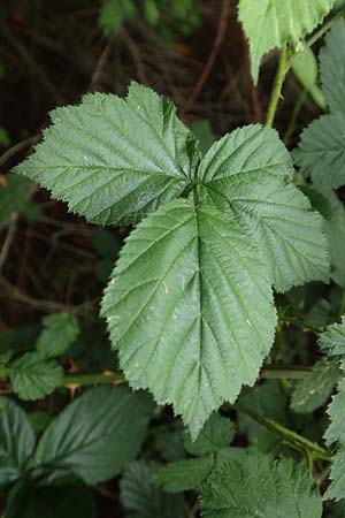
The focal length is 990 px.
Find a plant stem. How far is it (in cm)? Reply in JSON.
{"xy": [286, 435], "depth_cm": 42.6}
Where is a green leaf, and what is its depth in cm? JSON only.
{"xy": [190, 309], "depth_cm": 33.2}
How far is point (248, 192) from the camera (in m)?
0.358
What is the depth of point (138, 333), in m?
0.327
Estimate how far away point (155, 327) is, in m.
0.328
